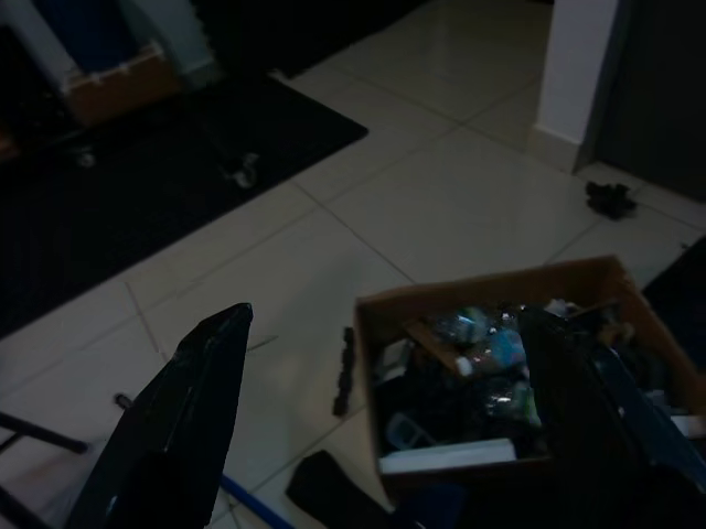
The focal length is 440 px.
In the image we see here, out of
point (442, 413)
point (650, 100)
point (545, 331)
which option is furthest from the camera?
point (650, 100)

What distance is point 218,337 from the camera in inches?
3.42

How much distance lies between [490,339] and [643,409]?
1.802 feet

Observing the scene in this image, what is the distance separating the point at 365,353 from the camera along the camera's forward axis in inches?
24.99

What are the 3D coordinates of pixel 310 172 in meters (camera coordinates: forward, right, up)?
(1.149, -0.117, 0.245)

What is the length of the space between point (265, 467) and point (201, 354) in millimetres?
650

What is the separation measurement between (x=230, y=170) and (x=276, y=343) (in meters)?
0.492

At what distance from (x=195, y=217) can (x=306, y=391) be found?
1.915 feet

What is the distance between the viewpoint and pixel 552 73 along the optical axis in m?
0.892

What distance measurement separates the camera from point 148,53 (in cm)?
125.7

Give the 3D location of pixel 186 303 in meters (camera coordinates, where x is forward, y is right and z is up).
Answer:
(0.904, -0.349, -0.079)

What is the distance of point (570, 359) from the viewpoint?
8.2cm

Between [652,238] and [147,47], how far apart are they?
4.687ft

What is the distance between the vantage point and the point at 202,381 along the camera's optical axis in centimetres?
7.7

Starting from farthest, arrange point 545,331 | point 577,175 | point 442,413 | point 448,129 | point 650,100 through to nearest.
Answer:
point 448,129
point 577,175
point 650,100
point 442,413
point 545,331

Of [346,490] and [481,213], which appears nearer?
[346,490]

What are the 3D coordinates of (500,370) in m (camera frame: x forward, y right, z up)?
(0.579, 0.192, -0.140)

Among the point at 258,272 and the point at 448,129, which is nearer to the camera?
the point at 258,272

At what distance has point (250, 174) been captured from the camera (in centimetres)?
111.3

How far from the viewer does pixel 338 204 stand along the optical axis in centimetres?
104.0

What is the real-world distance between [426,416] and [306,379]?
9.46 inches

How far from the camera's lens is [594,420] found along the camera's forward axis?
2.91 inches

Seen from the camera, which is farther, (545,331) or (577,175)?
(577,175)
